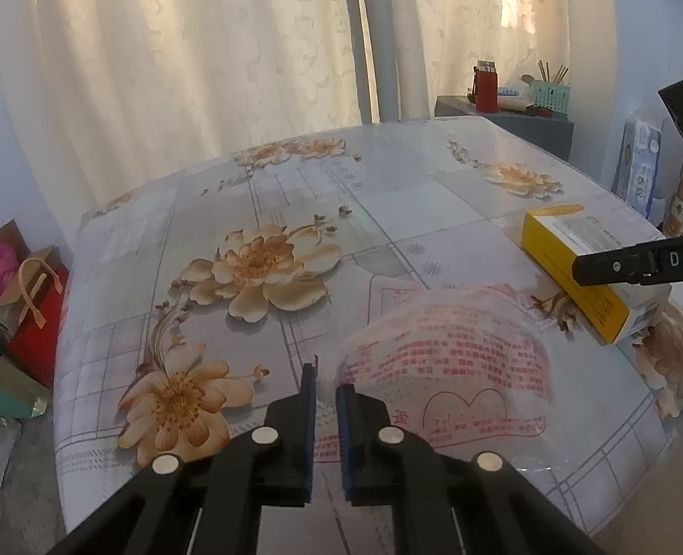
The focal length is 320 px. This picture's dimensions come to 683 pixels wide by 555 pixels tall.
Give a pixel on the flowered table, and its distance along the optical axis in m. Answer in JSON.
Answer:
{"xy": [413, 199], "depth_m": 0.302}

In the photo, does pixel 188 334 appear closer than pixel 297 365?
No

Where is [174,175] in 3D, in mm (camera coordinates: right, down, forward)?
(-275, -176, 463)

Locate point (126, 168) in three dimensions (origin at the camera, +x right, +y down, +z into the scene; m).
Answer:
(-0.785, -0.424, 0.936)

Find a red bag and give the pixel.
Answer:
(36, 312)

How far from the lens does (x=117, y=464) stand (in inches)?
4.79

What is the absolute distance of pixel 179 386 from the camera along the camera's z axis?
163 mm

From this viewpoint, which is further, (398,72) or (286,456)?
(398,72)

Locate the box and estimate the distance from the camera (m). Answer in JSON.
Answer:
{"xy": [555, 257], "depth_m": 0.194}

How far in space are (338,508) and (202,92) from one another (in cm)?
114.5

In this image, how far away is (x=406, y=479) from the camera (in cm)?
5.9

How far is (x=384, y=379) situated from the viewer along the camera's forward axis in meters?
0.145

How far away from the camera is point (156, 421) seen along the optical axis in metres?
0.145

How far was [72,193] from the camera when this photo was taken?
0.823 metres

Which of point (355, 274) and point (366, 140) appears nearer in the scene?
point (355, 274)

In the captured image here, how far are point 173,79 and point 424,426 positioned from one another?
1.167 m

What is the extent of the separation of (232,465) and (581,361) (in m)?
0.192

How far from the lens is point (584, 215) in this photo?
20.5cm

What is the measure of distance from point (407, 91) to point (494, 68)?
1.082 ft

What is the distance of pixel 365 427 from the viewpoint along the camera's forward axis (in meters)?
0.082

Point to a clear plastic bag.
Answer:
(444,359)
